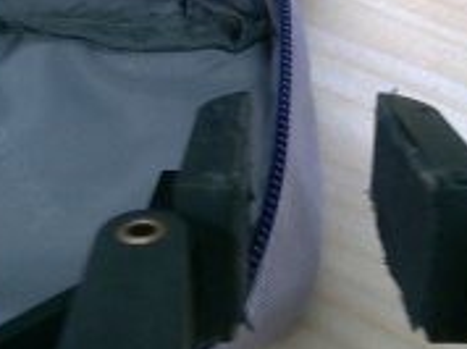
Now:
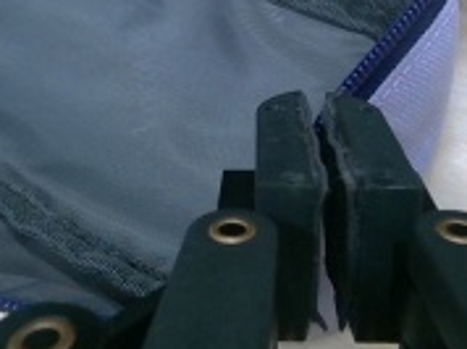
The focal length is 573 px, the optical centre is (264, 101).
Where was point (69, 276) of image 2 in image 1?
out of view
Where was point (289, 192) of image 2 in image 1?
on the gripper
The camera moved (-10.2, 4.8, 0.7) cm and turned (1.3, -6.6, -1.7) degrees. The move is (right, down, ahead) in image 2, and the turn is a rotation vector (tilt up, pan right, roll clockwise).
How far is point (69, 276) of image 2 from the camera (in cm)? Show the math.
In image 1: out of view, so can't triangulate
Depth by eye ≈ 13.3 cm
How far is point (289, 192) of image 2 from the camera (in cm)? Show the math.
In image 1: it moves with the camera, so can't triangulate
Depth by eye ≈ 7.4 cm
